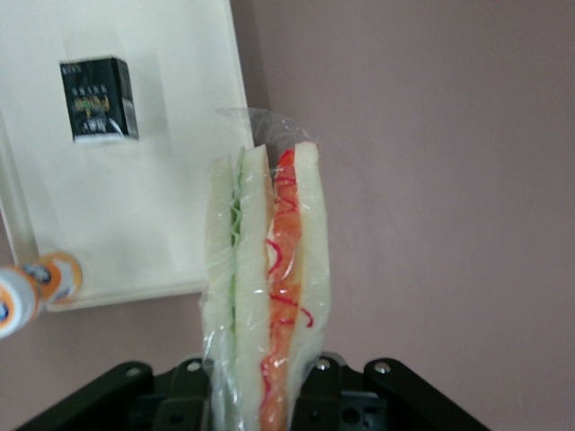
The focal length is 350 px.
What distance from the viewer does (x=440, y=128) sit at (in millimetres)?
334

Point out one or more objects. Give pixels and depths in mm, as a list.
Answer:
- sandwich (265, 287): 124 mm
- small black box (99, 99): 310 mm
- tray (162, 215): 352 mm

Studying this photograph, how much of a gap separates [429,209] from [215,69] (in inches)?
9.88

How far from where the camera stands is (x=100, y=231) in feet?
1.17

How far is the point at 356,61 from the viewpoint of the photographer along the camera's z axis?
0.33m

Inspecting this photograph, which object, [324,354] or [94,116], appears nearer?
[324,354]

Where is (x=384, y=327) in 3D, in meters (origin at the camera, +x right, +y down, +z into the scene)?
(0.098, 0.117, 0.362)

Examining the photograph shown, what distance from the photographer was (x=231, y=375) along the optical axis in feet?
0.38

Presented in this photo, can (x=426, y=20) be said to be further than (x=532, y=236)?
No

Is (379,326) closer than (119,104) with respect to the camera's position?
No

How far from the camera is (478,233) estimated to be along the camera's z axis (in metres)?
0.35

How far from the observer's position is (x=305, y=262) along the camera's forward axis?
12.8 centimetres

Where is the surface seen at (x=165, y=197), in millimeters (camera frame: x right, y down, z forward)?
(-127, -18, 350)

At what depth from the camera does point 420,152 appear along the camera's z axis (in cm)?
33.8

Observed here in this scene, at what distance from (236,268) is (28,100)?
1.145 feet

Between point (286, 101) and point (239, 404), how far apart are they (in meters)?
0.28

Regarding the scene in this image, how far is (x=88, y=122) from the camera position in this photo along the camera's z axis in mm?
313

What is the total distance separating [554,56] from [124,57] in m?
0.41
